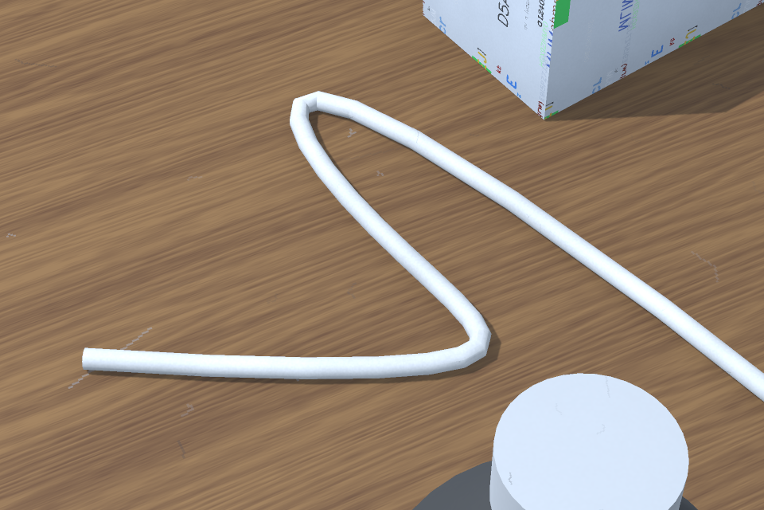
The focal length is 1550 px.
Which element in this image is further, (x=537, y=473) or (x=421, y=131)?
(x=421, y=131)

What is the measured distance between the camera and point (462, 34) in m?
0.546

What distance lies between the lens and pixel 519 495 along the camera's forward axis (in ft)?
0.768

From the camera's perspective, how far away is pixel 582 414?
0.244 metres

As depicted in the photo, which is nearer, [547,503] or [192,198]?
[547,503]

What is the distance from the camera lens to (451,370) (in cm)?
45.5

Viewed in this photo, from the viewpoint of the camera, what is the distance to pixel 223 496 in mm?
429

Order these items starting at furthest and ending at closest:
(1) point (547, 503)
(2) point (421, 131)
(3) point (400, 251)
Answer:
(2) point (421, 131)
(3) point (400, 251)
(1) point (547, 503)

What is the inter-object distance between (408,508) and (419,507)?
14.0 cm

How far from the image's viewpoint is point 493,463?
24.0cm

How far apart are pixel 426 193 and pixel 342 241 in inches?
1.35

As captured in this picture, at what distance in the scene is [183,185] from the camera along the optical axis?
0.508 meters

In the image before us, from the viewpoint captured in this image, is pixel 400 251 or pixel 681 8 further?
pixel 681 8

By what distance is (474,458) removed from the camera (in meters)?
0.437

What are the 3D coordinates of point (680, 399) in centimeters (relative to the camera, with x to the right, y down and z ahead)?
(8.6, 4.2, 45.0)

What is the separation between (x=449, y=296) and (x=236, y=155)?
0.096 metres

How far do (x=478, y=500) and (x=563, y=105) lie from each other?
0.285 m

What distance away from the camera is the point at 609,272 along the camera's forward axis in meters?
0.475

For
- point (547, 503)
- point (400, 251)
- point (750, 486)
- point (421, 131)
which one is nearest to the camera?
point (547, 503)

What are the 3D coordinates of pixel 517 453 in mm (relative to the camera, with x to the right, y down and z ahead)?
(21, 30, 239)

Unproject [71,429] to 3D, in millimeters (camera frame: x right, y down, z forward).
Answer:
(-89, 50, 444)

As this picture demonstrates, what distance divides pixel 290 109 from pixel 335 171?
40 mm

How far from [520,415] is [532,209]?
252 millimetres
